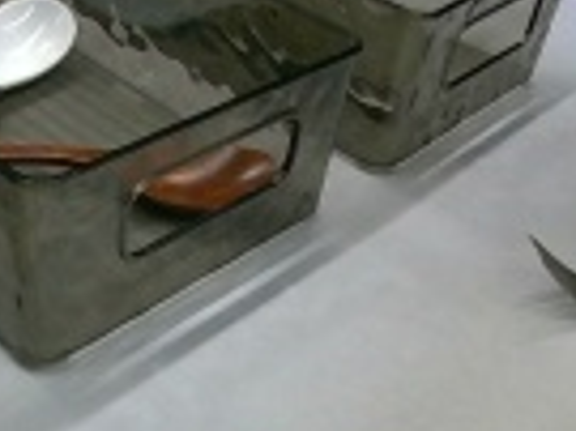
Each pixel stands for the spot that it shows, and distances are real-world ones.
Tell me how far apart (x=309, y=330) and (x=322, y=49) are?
0.107m

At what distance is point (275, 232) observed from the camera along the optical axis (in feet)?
1.211

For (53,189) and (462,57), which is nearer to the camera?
(53,189)

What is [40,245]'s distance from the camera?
0.866ft

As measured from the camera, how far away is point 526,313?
363mm

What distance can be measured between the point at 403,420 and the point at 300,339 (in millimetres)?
47

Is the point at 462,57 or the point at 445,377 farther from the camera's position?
the point at 462,57

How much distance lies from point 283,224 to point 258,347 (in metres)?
0.065

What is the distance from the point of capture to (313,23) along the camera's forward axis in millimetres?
360

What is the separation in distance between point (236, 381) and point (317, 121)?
102 mm

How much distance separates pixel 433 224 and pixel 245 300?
0.101 metres

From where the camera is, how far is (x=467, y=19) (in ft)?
1.324

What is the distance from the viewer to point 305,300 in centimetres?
34.7

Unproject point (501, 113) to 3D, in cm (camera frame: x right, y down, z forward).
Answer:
(10.7, -5.0, 48.5)

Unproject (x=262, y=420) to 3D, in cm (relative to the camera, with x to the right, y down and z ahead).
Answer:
(-0.8, 6.7, 29.6)

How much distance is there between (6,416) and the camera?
279mm

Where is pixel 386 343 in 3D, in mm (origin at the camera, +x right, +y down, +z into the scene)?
(35, 47, 336)

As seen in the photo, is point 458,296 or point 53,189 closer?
point 53,189

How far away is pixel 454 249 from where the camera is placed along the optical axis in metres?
0.388

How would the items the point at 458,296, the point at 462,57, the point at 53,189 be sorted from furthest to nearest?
the point at 462,57 > the point at 458,296 > the point at 53,189

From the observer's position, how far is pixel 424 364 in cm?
33.0

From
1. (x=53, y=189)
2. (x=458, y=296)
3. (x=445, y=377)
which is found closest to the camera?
(x=53, y=189)
